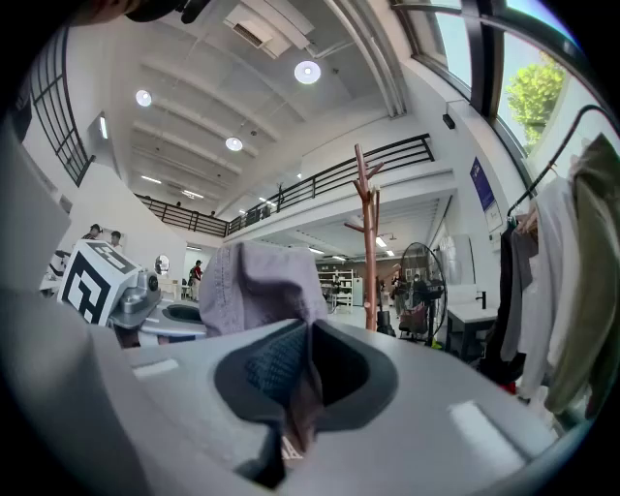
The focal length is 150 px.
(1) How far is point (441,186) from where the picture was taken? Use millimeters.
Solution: 1633 mm
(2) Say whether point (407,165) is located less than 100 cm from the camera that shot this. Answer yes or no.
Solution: No
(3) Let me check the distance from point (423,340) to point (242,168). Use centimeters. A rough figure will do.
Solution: 788 cm
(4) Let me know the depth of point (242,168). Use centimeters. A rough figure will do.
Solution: 519 cm
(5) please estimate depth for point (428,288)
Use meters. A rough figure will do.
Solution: 0.91 m
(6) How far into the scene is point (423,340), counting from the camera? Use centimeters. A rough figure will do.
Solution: 232 cm
